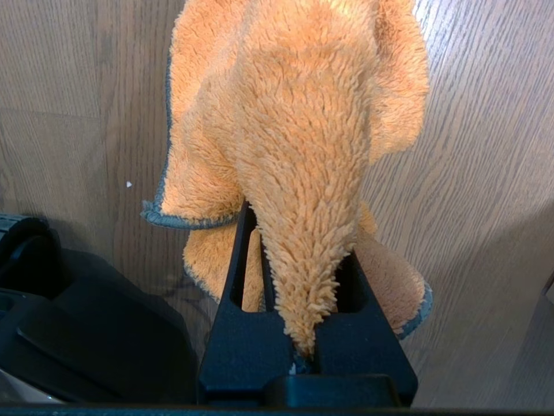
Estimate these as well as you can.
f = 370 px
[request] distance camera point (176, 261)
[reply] Approx. 48.2 cm.
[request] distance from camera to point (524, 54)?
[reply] Approx. 34.6 cm.
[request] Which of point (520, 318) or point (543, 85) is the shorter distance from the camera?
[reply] Point (543, 85).
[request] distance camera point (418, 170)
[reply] Approx. 40.1 cm.
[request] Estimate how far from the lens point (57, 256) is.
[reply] Approx. 49.2 cm.
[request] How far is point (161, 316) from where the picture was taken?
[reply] Approx. 51.7 cm.
